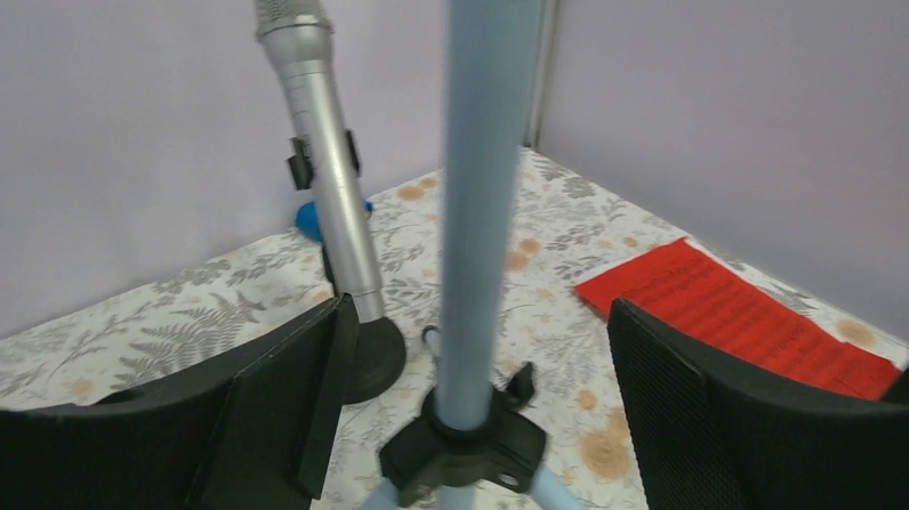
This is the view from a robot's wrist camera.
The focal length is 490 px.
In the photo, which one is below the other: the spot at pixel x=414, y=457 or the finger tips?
the spot at pixel x=414, y=457
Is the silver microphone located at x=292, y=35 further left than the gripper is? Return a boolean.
true
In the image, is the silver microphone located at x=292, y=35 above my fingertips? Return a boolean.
true
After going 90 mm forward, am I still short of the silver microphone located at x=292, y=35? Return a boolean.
true
